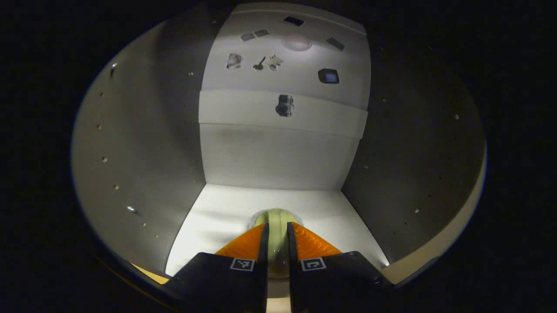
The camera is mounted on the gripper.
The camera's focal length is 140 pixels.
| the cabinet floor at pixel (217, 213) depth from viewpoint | 0.246 metres |
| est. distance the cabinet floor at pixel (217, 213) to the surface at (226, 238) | 0.071 metres |
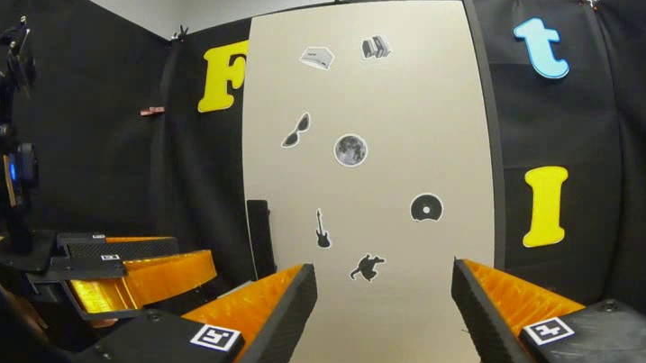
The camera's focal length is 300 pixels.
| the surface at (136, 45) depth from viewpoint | 0.861 metres |
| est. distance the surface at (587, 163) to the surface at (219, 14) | 1.803 metres |
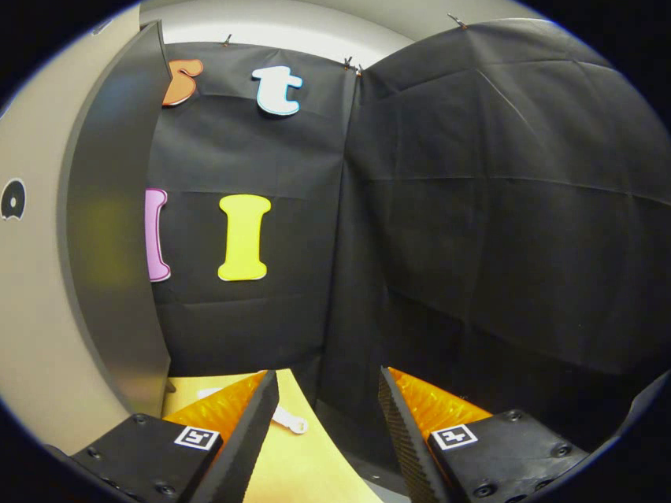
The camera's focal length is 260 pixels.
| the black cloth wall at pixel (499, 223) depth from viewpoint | 0.439 metres |
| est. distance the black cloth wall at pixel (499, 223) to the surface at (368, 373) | 0.670 metres |
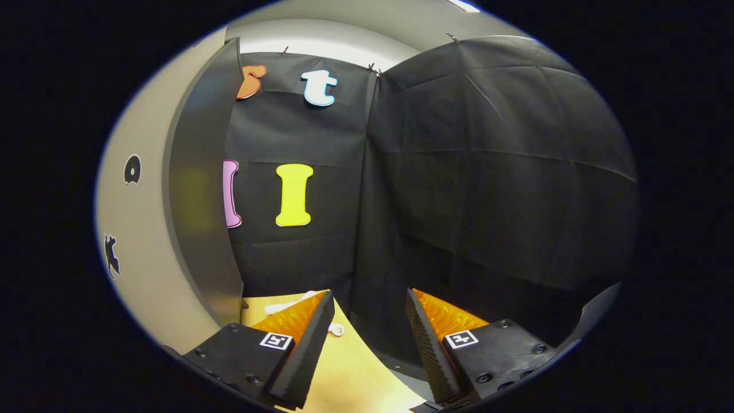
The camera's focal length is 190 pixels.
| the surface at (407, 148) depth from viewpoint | 0.655 metres |
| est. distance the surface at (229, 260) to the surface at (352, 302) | 0.838 metres |
